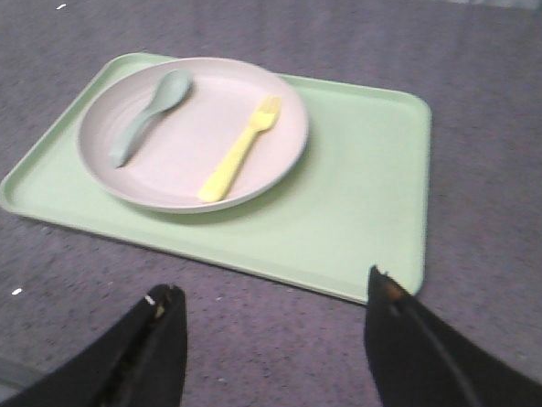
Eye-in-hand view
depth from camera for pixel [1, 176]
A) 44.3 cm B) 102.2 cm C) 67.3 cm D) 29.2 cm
A) 44.3 cm
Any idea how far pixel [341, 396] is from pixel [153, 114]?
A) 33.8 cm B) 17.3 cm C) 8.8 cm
A) 33.8 cm
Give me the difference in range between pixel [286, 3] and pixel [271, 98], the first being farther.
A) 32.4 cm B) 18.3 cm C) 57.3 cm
B) 18.3 cm
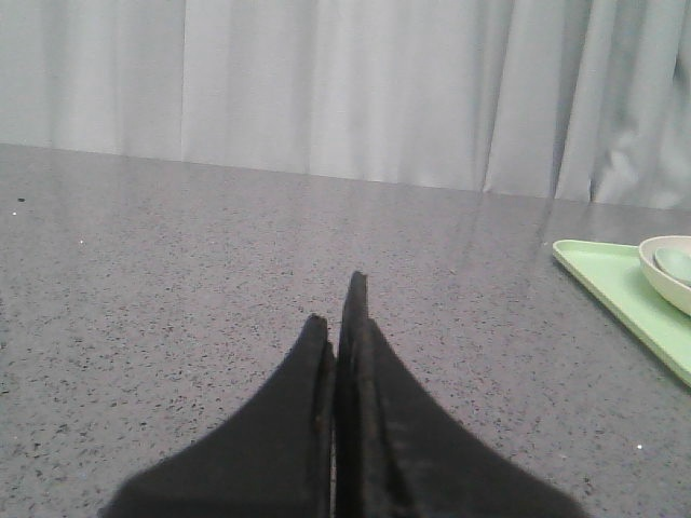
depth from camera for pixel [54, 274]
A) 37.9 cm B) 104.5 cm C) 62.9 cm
A) 37.9 cm
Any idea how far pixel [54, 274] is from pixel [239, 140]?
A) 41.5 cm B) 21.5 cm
A) 41.5 cm
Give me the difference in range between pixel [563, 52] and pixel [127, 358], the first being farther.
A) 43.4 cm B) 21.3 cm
A) 43.4 cm
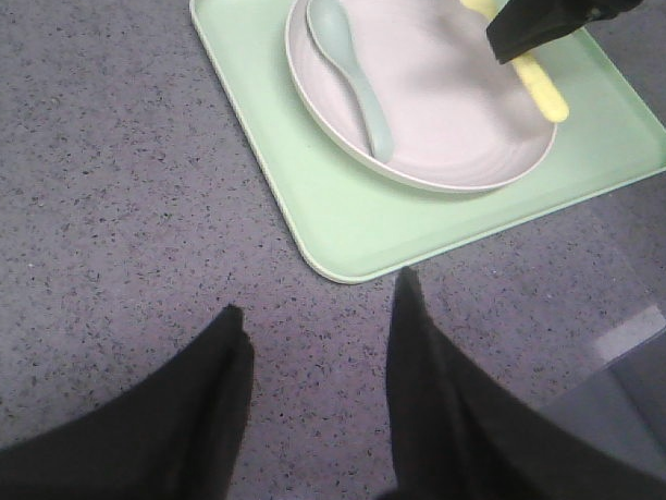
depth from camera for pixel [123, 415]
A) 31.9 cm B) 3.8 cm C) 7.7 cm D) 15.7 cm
C) 7.7 cm
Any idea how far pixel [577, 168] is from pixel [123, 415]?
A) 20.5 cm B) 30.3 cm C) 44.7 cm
C) 44.7 cm
